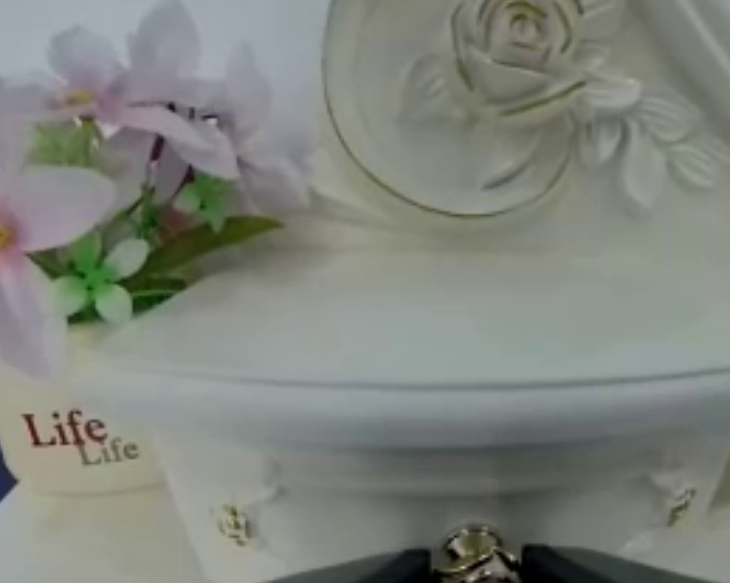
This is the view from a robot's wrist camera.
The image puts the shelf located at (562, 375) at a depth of 73 mm.
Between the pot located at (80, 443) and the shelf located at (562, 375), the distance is 188 mm.
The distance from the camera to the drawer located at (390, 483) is 105 mm.
